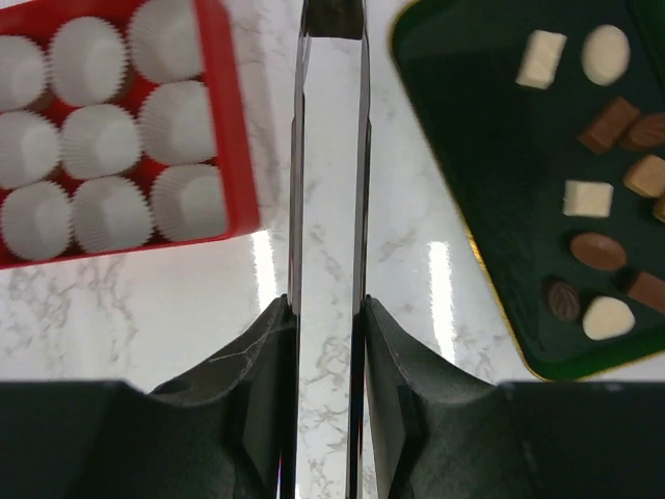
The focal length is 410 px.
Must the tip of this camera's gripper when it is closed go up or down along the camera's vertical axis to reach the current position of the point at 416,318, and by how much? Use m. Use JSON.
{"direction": "down", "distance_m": 0.038}

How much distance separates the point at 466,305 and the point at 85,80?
0.377m

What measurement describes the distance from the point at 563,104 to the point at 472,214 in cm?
10.6

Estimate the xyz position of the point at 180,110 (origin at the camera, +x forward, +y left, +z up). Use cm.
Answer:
(33.8, 12.5, 11.7)

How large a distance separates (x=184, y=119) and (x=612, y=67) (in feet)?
1.077

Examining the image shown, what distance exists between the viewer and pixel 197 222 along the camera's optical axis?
0.361 m

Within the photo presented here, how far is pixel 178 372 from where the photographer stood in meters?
0.393

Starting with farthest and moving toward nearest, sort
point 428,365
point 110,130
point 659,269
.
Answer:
1. point 110,130
2. point 659,269
3. point 428,365

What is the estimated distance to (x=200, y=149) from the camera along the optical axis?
33.3cm

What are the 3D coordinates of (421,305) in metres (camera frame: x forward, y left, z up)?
(0.345, -0.077, -0.046)

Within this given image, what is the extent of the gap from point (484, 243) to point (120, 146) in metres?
0.316

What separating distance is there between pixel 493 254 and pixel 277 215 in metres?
0.183

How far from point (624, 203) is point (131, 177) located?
1.320 ft

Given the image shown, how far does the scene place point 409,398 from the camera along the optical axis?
63mm

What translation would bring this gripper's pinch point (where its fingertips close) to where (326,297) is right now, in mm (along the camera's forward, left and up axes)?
(210, 1, -21)

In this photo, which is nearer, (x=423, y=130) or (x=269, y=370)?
(x=269, y=370)

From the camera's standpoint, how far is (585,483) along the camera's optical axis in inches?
1.17

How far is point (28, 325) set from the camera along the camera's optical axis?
41.6cm

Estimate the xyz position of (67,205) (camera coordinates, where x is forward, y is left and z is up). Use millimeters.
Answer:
(361, 237, 40)

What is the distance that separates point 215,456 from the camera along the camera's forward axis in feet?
0.183

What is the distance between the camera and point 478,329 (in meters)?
0.340

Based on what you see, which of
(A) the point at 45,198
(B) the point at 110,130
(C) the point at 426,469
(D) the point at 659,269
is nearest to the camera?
(C) the point at 426,469

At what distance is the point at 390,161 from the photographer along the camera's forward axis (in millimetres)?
335

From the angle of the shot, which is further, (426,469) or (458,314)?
(458,314)

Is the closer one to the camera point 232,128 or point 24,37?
point 232,128

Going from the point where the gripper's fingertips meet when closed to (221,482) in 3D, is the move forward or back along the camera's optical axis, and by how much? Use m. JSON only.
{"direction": "back", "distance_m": 0.090}

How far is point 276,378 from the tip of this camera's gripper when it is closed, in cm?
5.4
